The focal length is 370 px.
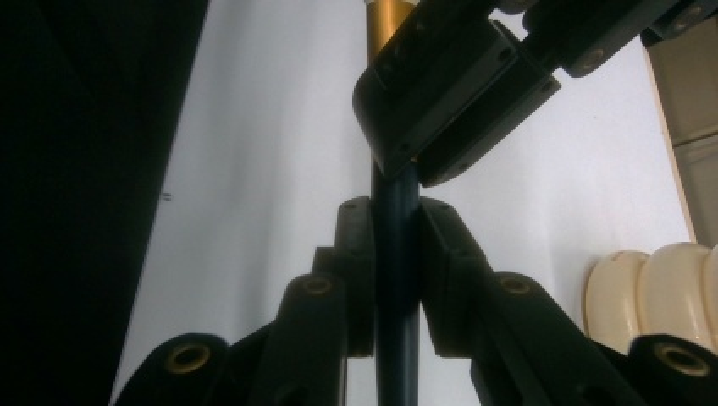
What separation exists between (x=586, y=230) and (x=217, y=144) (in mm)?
287

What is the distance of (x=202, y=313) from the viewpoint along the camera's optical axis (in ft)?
0.422

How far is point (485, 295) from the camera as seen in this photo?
6.8 centimetres

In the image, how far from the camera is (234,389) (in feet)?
0.193

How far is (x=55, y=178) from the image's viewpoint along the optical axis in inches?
4.50

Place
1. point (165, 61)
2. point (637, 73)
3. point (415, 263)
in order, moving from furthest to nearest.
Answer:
point (637, 73), point (165, 61), point (415, 263)

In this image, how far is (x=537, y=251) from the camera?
9.84 inches

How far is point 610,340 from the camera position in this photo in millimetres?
224

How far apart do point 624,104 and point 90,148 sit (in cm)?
48.4

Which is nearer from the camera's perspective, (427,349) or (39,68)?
(39,68)

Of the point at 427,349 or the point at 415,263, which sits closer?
the point at 415,263

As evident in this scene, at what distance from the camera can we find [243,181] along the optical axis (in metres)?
0.147

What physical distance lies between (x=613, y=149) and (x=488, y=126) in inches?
14.42

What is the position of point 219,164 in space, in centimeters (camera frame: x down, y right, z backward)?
(-1.5, -5.4, -14.3)

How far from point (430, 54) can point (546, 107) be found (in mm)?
282

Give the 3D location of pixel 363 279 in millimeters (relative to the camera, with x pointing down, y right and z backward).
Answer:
(15, 1, -73)

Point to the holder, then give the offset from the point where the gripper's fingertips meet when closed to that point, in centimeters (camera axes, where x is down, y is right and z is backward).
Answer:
(651,293), offset (4.4, 16.2, -10.0)

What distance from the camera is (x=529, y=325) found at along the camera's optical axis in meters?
0.058
